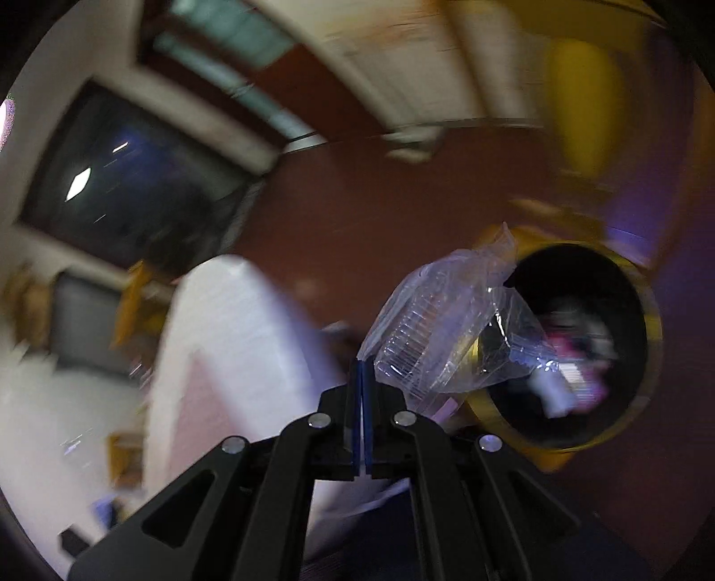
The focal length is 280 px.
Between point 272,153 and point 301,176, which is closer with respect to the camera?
point 301,176

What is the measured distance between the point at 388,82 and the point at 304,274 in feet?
4.13

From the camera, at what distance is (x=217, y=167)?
2423 mm

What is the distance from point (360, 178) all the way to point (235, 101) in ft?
6.01

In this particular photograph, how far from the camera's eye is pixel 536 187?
3.068 ft

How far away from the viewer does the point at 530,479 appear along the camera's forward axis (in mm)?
48

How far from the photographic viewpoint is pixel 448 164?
1.26m

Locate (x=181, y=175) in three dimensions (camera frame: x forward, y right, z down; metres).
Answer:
(2.244, -1.920, -1.271)

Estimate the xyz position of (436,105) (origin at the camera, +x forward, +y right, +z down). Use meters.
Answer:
(1.203, 0.414, -1.044)

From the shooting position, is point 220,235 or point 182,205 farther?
point 220,235

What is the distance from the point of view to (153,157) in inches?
75.16

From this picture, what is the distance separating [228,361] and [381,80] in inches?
59.78

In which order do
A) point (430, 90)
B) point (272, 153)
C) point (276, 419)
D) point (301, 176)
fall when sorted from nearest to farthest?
point (276, 419) < point (430, 90) < point (301, 176) < point (272, 153)

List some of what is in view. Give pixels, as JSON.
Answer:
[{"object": "yellow-rimmed trash bin", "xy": [577, 349]}, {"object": "clear crumpled plastic wrapper", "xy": [452, 331]}]

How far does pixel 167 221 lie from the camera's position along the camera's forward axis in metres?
2.26

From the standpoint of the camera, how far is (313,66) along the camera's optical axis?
1.19m

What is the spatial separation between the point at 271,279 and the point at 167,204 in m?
1.64

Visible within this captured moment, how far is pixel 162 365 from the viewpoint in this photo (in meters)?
0.73
